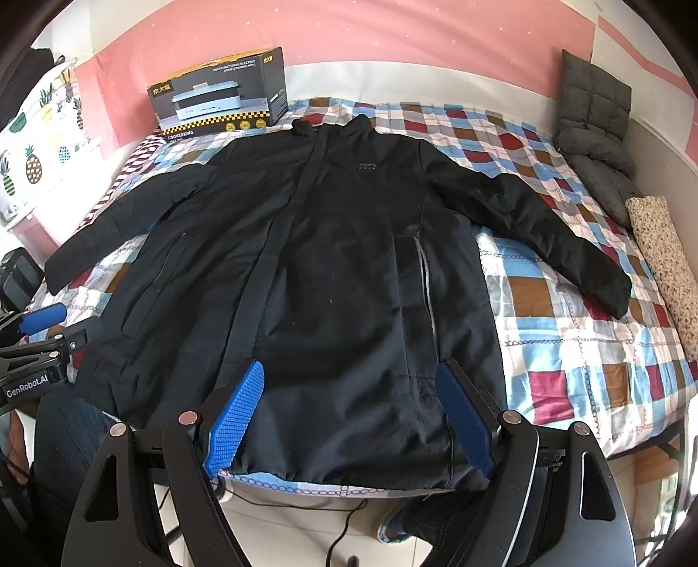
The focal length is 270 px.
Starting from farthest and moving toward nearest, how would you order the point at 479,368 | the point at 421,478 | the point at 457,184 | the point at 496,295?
the point at 457,184 → the point at 496,295 → the point at 479,368 → the point at 421,478

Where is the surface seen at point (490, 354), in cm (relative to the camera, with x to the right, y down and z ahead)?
(14.6, 6.3, 24.2)

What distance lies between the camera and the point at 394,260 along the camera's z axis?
0.992 ft

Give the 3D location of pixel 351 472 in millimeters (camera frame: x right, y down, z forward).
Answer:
(4, 150, 189)

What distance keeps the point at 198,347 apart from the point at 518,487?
0.26 meters

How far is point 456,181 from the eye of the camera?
41.2cm

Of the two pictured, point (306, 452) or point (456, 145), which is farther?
point (456, 145)

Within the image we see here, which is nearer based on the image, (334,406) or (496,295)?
(334,406)

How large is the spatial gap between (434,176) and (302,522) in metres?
0.79

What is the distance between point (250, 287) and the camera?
0.889ft

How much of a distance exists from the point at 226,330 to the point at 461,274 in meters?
0.27

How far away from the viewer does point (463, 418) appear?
0.08 m

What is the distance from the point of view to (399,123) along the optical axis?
66.0cm

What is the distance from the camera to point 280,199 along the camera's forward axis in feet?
1.30

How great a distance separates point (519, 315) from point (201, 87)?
0.93m

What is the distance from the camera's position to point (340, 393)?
20.8 centimetres

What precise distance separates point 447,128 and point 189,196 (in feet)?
2.37

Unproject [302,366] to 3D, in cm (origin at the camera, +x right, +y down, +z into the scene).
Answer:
(-4.0, 6.4, 22.8)

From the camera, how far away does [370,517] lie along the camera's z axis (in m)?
0.46

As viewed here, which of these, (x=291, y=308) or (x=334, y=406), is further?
(x=291, y=308)

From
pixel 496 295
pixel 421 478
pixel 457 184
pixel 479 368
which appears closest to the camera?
pixel 421 478

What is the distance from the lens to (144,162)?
1.973 feet

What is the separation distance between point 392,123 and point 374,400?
73.7 cm
